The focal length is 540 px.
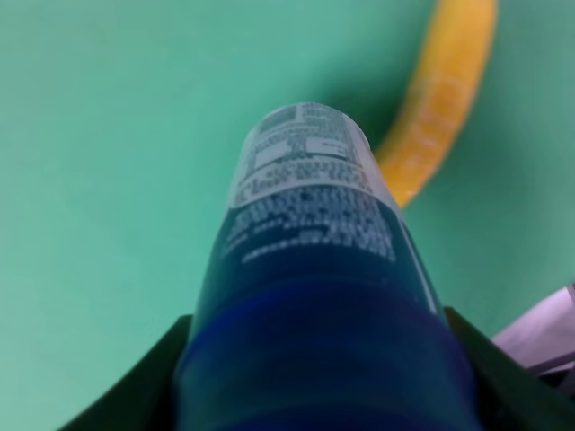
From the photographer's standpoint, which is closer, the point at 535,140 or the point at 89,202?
the point at 89,202

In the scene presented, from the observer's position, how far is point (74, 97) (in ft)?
0.952

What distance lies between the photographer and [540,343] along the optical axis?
67.5cm

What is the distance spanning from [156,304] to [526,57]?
0.922 ft

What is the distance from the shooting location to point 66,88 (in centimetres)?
28.8

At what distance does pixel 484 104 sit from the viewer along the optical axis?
35.7cm

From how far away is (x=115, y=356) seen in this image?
327mm

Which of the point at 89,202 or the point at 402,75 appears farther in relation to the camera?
the point at 402,75

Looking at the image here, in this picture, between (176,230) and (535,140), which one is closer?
(176,230)

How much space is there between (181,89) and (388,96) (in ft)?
0.412

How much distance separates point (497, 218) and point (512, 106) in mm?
76

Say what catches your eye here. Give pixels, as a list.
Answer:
- bottle [309, 268]

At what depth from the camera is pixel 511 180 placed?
14.79 inches

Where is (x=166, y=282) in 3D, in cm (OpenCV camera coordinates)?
(-7.1, 4.1, 32.6)

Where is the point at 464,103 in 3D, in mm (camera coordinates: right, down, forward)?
(103, -64, 321)

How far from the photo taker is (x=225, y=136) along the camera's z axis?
12.46 inches

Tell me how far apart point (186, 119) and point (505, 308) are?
0.264m

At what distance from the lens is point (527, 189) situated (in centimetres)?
38.1
